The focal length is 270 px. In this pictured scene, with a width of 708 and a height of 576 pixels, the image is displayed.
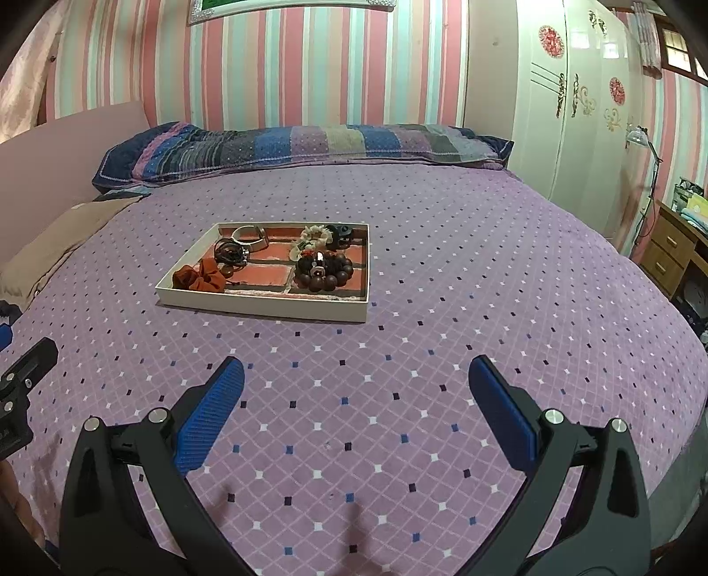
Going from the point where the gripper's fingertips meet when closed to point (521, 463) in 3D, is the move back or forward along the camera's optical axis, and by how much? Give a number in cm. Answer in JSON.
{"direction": "back", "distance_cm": 7.1}

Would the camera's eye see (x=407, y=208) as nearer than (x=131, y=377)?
No

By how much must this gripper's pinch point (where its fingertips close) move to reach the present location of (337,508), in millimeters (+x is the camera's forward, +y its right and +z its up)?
(40, -14, -152)

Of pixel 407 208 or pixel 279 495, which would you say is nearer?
pixel 279 495

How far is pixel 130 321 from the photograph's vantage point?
32.6cm

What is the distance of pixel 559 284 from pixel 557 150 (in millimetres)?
1368

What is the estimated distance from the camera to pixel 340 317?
0.352 meters

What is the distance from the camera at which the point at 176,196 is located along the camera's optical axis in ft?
2.662

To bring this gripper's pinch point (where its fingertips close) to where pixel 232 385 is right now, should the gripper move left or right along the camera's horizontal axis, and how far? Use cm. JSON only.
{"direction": "left", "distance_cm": 5.1}

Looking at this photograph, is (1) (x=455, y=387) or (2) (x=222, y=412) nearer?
(2) (x=222, y=412)

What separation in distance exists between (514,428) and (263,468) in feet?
0.723

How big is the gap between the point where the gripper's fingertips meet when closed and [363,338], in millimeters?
207

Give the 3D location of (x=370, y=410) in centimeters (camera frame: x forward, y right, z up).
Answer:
(25.1, 1.7, -12.8)

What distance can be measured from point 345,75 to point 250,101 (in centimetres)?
63.2

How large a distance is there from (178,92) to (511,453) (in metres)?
2.171

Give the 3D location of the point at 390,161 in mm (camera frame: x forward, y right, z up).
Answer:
(1143, 166, 540)

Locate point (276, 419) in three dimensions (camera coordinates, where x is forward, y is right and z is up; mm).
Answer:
(239, -76, -136)

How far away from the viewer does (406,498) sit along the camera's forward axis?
17.7cm

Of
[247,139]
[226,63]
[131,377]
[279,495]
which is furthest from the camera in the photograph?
[226,63]

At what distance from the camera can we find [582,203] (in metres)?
1.391

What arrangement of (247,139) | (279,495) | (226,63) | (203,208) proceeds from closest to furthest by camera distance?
(279,495)
(203,208)
(247,139)
(226,63)

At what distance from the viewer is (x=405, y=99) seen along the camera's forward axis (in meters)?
1.512

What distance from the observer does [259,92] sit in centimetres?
137.5

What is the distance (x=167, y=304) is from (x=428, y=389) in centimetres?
39.8

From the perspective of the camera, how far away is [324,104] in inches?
58.67

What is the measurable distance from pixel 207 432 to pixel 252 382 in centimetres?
21.4

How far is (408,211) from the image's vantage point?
0.683 metres
